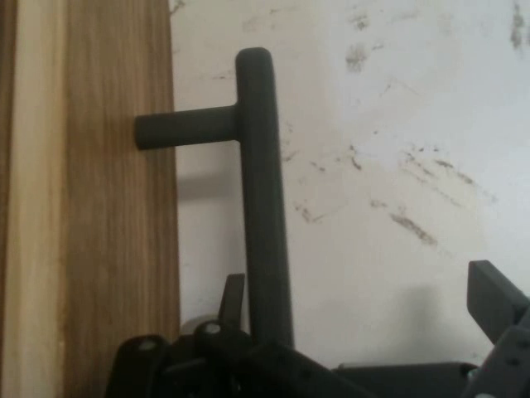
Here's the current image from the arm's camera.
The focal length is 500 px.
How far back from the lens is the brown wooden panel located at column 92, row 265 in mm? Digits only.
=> 150
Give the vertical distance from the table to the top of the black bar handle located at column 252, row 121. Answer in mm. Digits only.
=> 71
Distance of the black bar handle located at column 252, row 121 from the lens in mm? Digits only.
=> 186
